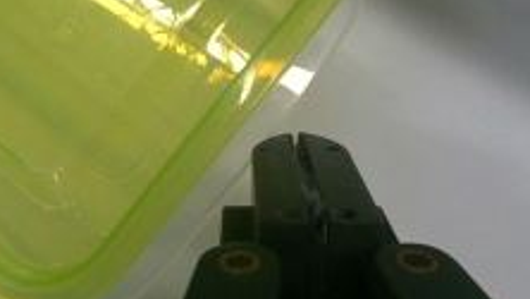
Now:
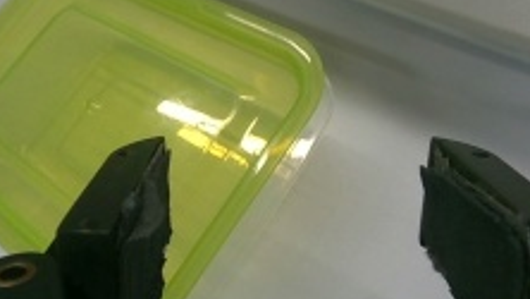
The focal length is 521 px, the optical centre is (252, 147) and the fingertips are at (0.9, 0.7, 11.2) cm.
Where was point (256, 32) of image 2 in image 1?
out of view
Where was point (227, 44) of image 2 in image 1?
out of view
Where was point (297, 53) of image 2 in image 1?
out of view
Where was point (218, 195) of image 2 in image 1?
[180, 112]
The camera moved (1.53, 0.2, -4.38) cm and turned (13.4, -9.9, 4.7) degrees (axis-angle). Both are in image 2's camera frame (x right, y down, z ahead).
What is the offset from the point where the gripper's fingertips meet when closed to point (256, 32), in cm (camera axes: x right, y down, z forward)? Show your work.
Match in image 1: out of view, so can't triangulate
Estimated depth ~ 18.0 cm
Right of the camera = (x - centre x) * depth / focal length = (256 - 252) * 18.0 / 521 = 0.1 cm
Down from the camera = (y - centre y) * depth / focal length = (32 - 147) * 18.0 / 521 = -4.0 cm
Offset = (right, down, depth) - fingertips = (0.1, -4.0, 18.0) - (0.9, 0.7, 11.2) = (-0.8, -4.7, 6.8) cm
Between the fingers? no
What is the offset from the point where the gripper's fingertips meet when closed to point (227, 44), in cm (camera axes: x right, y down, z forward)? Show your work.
Match in image 1: out of view, so can't triangulate
Estimated depth ~ 19.2 cm
Right of the camera = (x - centre x) * depth / focal length = (227 - 252) * 19.2 / 521 = -0.9 cm
Down from the camera = (y - centre y) * depth / focal length = (44 - 147) * 19.2 / 521 = -3.8 cm
Offset = (right, down, depth) - fingertips = (-0.9, -3.8, 19.2) - (0.9, 0.7, 11.2) = (-1.8, -4.5, 8.0) cm
Between the fingers? no
